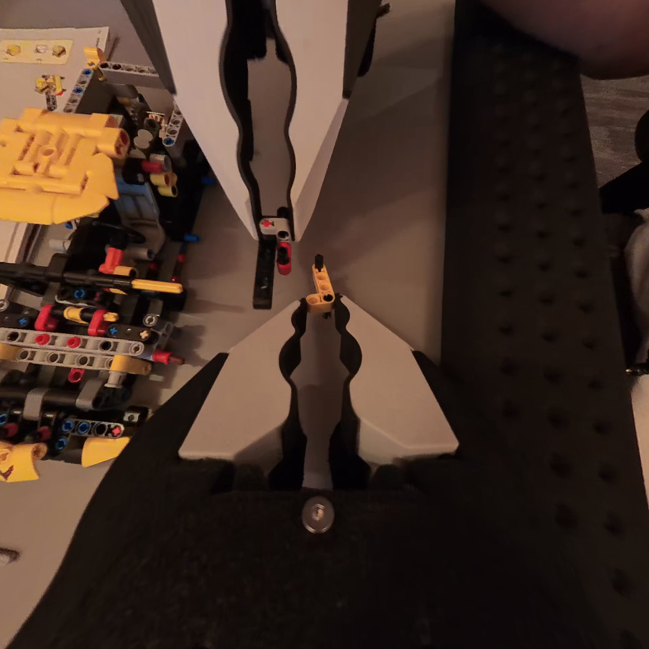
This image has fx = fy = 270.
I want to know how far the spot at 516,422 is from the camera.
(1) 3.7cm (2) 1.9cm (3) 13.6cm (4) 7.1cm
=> 3
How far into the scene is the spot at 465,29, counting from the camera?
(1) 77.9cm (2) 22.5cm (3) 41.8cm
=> 2
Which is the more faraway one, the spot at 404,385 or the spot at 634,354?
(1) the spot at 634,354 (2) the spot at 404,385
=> 1
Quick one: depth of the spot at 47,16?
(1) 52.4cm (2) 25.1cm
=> 2
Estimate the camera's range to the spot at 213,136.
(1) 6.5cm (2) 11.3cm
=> 2
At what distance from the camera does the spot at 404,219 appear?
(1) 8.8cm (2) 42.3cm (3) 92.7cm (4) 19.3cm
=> 4
